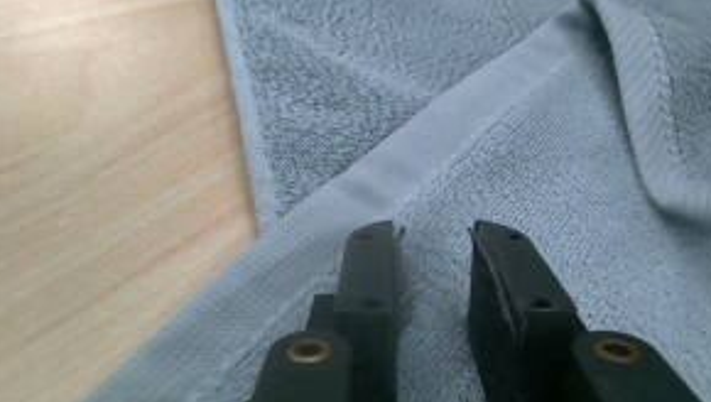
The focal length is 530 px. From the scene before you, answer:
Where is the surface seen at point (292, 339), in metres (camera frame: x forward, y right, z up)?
(0.071, -0.008, -0.019)

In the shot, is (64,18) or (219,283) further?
(64,18)

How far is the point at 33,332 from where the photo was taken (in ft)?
0.34

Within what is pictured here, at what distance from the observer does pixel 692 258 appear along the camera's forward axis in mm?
142

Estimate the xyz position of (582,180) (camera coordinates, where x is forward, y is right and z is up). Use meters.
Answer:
(0.148, 0.064, 0.006)

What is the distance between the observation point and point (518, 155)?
5.66 inches

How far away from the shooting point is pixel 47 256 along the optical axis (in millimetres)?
113

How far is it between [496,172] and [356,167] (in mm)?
38

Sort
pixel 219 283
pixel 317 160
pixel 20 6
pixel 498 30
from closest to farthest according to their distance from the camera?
pixel 219 283 < pixel 317 160 < pixel 20 6 < pixel 498 30

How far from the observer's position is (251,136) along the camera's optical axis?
128mm

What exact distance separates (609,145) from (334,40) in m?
0.09

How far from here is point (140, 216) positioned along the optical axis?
12.3 centimetres

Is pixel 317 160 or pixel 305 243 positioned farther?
pixel 317 160

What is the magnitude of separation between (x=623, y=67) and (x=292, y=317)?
0.14 meters

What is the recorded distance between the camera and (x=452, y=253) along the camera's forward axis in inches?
4.53

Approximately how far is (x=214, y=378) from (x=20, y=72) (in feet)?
0.33

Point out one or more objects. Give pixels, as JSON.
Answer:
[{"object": "towel", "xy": [660, 344]}, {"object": "hemmed band", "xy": [440, 153]}]

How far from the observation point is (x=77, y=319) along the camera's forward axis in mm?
107
